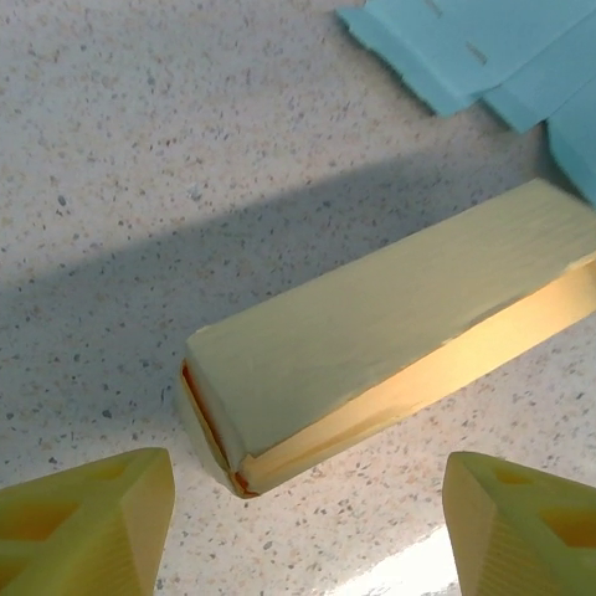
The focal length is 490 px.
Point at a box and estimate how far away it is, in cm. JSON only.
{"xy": [401, 329], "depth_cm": 13.2}
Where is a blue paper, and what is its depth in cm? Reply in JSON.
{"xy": [550, 62], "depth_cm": 35.1}
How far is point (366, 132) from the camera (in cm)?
29.3
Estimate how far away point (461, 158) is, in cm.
30.7
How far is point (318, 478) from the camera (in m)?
0.23
